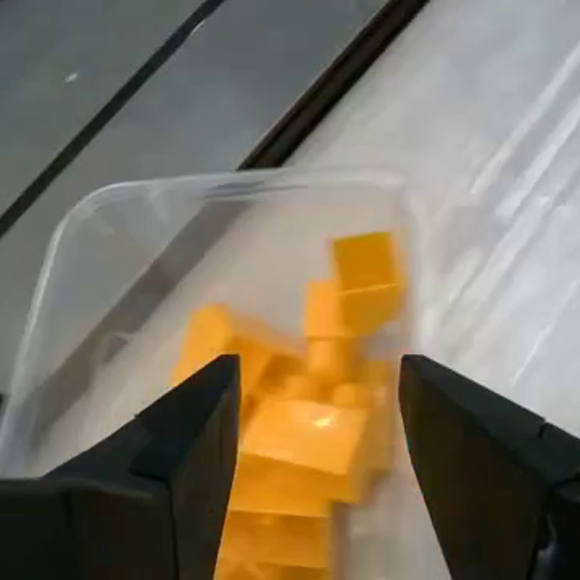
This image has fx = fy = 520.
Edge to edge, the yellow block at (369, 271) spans 0.029 m.
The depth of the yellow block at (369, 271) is 0.241 m.
